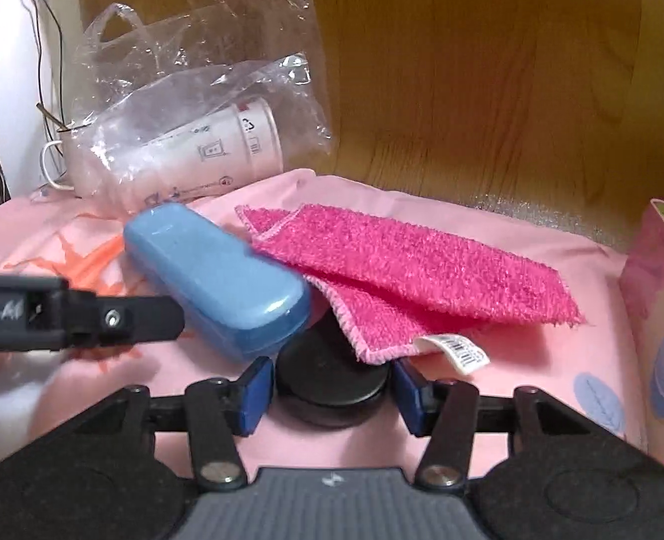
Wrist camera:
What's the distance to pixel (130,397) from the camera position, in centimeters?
9
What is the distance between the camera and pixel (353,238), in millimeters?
189
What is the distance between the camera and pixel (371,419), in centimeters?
14
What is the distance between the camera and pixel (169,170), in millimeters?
273
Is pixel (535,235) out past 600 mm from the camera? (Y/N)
N
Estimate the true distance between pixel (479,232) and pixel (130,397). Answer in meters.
0.26
